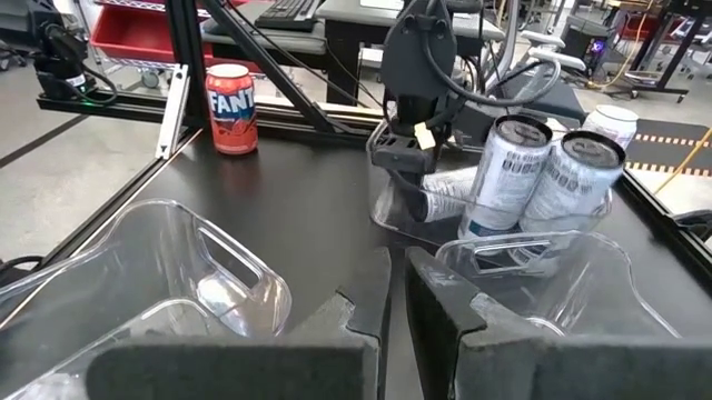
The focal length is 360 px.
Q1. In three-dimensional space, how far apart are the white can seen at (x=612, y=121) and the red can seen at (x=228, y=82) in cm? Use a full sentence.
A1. The distance of the white can seen at (x=612, y=121) from the red can seen at (x=228, y=82) is about 54.4 centimeters.

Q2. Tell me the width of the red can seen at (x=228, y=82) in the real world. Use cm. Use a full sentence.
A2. The true width of the red can seen at (x=228, y=82) is 5.9 centimeters.

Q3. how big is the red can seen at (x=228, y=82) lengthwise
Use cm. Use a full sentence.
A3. Taking its longest dimension, the red can seen at (x=228, y=82) measures about 12.7 centimeters.

